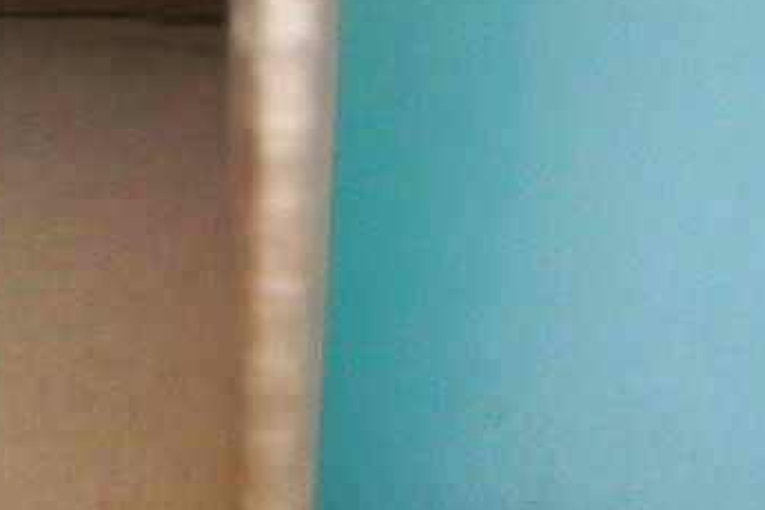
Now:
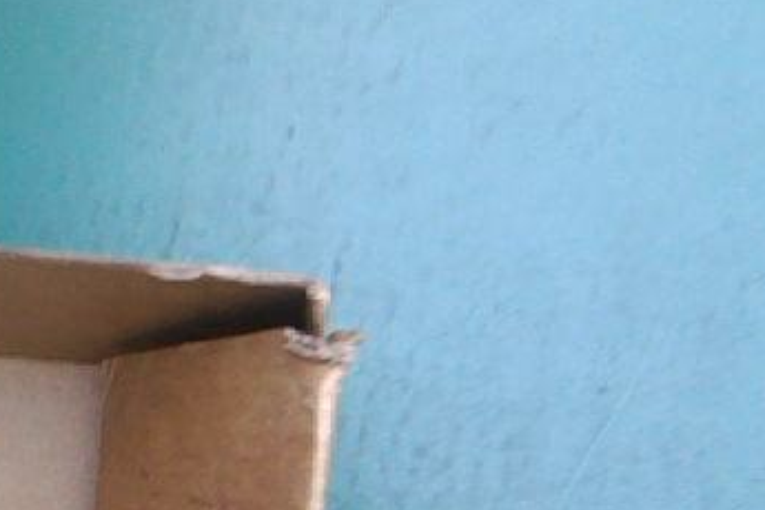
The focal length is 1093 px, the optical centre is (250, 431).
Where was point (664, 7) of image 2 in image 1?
[573, 334]
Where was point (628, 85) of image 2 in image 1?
[542, 388]
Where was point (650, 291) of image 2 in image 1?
out of view
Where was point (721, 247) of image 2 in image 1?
[606, 507]
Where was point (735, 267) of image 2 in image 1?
out of view
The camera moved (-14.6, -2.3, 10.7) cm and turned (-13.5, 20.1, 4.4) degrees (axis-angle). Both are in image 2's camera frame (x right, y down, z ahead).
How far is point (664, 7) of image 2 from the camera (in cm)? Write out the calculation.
Match in image 1: (573, 334)
Lens distortion: small
Corrected for the turn = (573, 334) rotated by (13.5, -20.1, -4.4) degrees = (167, 60)
Shift in x = 167 - 664 = -497 px
Pixels from centre = 167 - 250 = -83 px
Depth = (focal length * move right - pixels from centre * move ahead) / shift = (1093 * (-14.6) - (-83) * 10.7) / (-497) = (-15957.8 - (-888.1)) / (-497) = -15069.7 / (-497) = 30.3 cm
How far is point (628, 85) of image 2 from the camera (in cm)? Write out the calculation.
Match in image 1: (542, 388)
Lens distortion: small
Corrected for the turn = (542, 388) rotated by (13.5, -20.1, -4.4) degrees = (140, 118)
Shift in x = 140 - 628 = -488 px
Pixels from centre = 140 - 250 = -110 px
Depth = (focal length * move right - pixels from centre * move ahead) / shift = (1093 * (-14.6) - (-110) * 10.7) / (-488) = (-15957.8 - (-1177)) / (-488) = -14780.8 / (-488) = 30.3 cm
